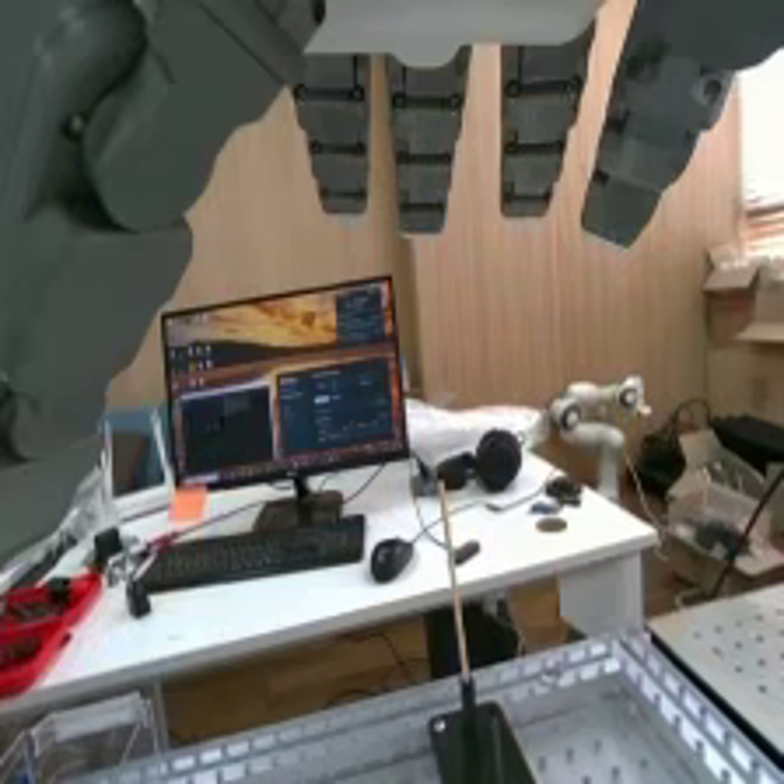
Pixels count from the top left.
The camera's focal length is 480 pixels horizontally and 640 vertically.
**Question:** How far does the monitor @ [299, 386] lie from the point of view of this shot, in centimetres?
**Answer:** 110.5 centimetres

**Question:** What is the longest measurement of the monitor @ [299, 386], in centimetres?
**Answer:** 52.8 centimetres

